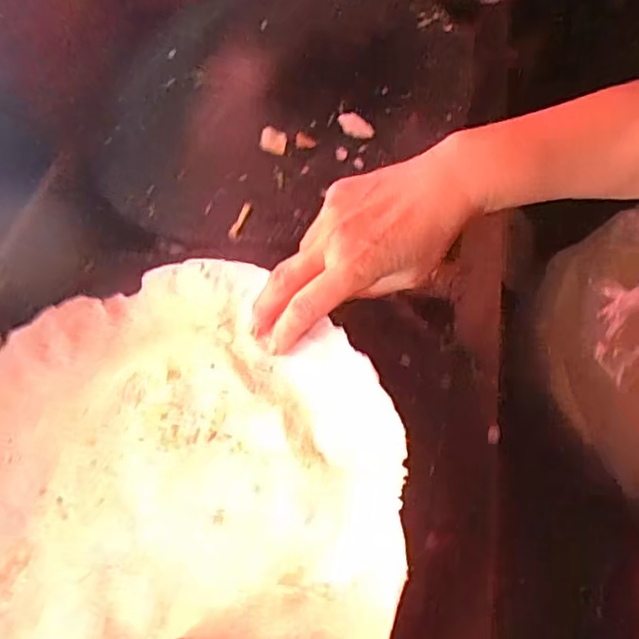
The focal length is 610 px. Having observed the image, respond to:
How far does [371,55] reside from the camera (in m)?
0.65

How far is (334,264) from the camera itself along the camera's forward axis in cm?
37.6

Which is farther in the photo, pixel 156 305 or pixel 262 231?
pixel 262 231

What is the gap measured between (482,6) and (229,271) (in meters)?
0.52

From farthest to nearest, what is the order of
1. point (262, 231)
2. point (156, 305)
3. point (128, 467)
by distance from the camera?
point (262, 231) → point (156, 305) → point (128, 467)

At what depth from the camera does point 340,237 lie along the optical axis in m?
0.38

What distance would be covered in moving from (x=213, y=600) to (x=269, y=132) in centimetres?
39.5

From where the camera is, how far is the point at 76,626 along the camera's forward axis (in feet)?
1.32

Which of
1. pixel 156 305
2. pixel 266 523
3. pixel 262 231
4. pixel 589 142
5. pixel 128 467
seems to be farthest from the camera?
pixel 262 231

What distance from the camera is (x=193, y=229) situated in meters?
0.59

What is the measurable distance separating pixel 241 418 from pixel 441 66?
425 mm

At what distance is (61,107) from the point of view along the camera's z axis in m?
0.66

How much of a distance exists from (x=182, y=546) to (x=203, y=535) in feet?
0.05

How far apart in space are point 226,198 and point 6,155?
25.1 centimetres

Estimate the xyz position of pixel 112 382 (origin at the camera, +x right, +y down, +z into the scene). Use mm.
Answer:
(-141, 41, 455)

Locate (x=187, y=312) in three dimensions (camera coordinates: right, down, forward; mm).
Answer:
(-93, -7, 459)

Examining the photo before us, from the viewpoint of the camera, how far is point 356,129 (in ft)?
1.88

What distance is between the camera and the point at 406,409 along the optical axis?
516mm

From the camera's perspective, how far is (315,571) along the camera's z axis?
0.37 meters

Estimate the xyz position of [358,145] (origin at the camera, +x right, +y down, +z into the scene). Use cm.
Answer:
(3.8, -16.7, 57.1)

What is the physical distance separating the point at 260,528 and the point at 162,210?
1.085ft

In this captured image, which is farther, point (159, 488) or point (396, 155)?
point (396, 155)
